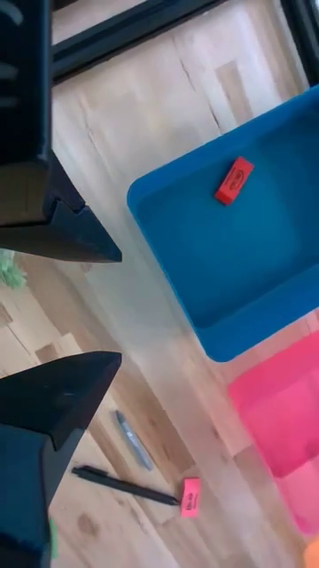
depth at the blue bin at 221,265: 329 millimeters.
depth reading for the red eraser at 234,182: 307 millimeters.
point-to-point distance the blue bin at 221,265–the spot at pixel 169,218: 80 millimeters.
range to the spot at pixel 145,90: 291 millimeters.
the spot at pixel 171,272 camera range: 322 millimeters.
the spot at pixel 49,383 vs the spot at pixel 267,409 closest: The spot at pixel 49,383.
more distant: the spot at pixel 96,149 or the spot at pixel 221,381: The spot at pixel 221,381.
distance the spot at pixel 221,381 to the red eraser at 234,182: 232 millimeters.
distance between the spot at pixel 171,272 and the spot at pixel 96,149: 149 millimeters.
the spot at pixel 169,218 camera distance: 312 millimeters.
